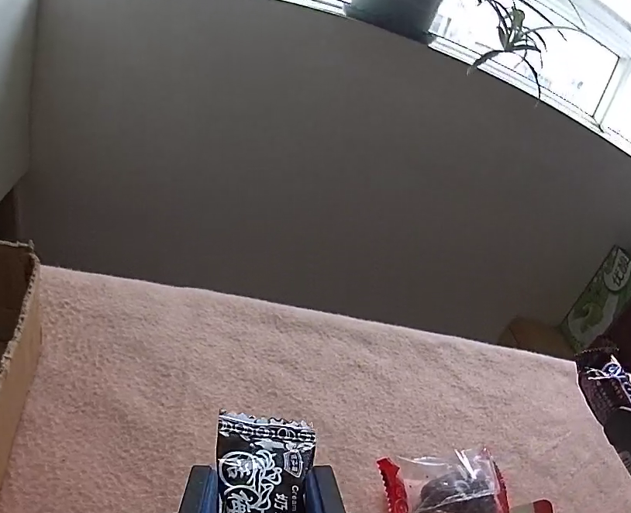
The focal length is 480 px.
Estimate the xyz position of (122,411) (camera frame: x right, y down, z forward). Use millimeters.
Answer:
(-98, 77, 219)

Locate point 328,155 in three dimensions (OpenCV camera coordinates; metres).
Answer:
(0.022, -0.157, 0.730)

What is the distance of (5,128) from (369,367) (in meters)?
0.567

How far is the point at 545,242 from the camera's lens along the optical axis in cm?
87.4

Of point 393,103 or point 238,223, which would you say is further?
point 238,223

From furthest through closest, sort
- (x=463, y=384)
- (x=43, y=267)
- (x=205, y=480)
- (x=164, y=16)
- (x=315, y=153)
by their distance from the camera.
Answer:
(x=315, y=153), (x=164, y=16), (x=463, y=384), (x=43, y=267), (x=205, y=480)

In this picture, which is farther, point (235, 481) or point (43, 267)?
point (43, 267)

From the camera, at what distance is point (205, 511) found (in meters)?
0.085

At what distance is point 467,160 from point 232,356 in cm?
61.4

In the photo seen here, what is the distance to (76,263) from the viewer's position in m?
0.759

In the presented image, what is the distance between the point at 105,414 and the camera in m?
0.215

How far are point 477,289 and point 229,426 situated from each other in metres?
0.866

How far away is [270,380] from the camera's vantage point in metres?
0.271

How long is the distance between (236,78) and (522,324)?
0.770 m

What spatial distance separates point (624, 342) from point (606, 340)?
47 millimetres

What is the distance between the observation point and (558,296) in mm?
958

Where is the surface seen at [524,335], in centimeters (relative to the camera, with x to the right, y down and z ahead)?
(45.8, 15.3, 96.1)

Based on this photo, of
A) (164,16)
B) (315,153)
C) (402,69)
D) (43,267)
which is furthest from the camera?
(315,153)

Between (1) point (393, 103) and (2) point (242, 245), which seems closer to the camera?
(1) point (393, 103)

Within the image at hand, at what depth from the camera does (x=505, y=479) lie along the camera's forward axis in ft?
0.864

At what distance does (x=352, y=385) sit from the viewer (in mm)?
289

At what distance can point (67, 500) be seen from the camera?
0.553 feet

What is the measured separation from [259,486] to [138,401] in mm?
145
